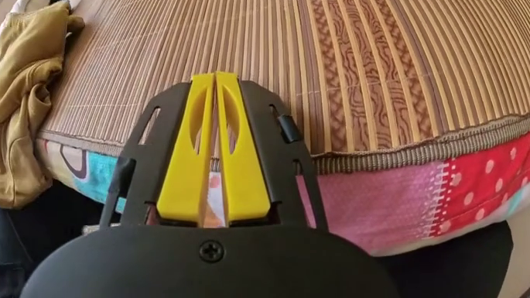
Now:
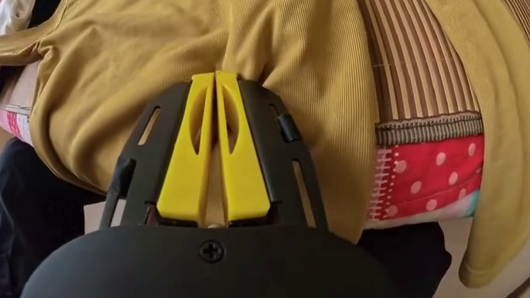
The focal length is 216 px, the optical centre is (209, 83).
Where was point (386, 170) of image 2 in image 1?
[443, 185]
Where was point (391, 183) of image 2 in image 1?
[447, 198]
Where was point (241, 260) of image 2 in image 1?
on the gripper
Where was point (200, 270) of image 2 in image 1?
on the gripper
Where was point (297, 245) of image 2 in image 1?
on the gripper
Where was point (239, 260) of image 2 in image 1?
on the gripper
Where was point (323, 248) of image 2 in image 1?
on the gripper
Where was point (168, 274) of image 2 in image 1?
on the gripper
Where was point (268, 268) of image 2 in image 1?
on the gripper
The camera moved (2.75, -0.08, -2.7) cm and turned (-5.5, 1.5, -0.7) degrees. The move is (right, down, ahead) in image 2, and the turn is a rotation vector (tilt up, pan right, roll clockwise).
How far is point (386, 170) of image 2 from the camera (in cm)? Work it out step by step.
Match in image 1: (443, 185)
Lens distortion: too large to triangulate
Estimated depth: about 12.3 cm
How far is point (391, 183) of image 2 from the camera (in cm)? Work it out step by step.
Match in image 1: (447, 198)
Lens distortion: too large to triangulate
Estimated depth: about 12.0 cm
